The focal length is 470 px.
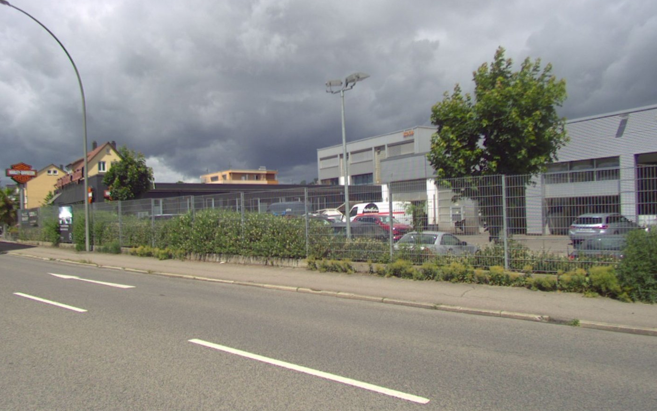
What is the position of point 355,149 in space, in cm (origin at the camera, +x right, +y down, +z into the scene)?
(364, -764, 6709)

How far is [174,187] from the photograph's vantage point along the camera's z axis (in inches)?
1754

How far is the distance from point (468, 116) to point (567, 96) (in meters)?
2.13

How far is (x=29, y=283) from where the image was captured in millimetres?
10837

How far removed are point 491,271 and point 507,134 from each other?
325 centimetres

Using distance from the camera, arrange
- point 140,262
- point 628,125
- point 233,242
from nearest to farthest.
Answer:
point 233,242 < point 140,262 < point 628,125

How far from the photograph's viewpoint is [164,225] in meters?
16.7

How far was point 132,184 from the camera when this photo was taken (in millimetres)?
22978

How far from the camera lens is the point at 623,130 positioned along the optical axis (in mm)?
26571

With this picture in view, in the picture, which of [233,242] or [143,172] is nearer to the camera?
[233,242]

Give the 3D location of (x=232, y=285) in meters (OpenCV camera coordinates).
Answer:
(-2.25, 1.81, 10.70)

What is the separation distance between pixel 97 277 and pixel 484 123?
10.7 meters

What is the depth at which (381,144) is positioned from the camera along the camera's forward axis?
205 ft

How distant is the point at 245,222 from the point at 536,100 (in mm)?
8263

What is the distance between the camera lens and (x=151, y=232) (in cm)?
1715

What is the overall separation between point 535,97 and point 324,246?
236 inches

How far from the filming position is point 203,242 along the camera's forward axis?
15012mm

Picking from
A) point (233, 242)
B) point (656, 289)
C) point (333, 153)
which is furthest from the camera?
point (333, 153)

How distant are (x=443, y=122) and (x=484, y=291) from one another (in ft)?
16.8

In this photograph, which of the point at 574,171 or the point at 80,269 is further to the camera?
the point at 80,269

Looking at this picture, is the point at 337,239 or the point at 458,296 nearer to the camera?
the point at 458,296

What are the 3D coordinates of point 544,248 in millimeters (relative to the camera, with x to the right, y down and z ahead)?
(4096, 814, 9482)

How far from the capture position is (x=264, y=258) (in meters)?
13.4
